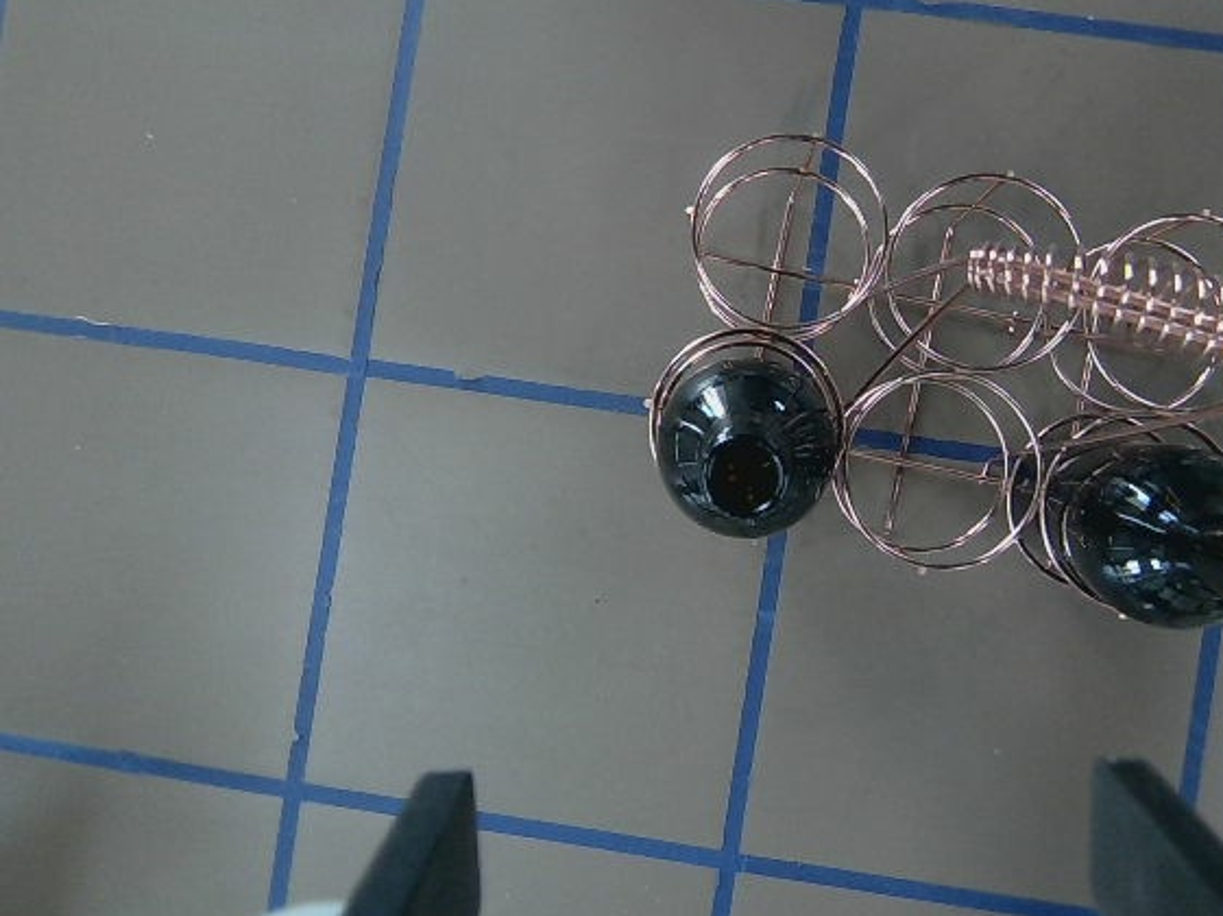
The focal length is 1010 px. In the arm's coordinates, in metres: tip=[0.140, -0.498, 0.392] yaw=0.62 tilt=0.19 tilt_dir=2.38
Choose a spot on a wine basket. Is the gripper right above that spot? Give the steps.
Wine basket: pixel (1134, 299)
Spot straight below the gripper: (755, 571)
Offset right in the picture ≈ 0.086 m
Offset up in the picture ≈ 0.087 m
Picture right, in the arm's axes = (cos(yaw), sin(yaw)) = (cos(0.62), sin(0.62)) = (0.814, 0.581)
Picture up, in the arm's axes = (-sin(yaw), cos(yaw)) = (-0.581, 0.814)
Move = offset right · picture right + offset up · picture up = 0.086 · (0.814, 0.581) + 0.087 · (-0.581, 0.814) = (0.019, 0.121) m
Goal = tip + move = (0.140, -0.498) + (0.019, 0.121) = (0.159, -0.377) m
Distance to move = √(0.019² + 0.121²) = 0.122 m
Lined up (within 0.02 m)? 0.122 ≥ 0.02, so no
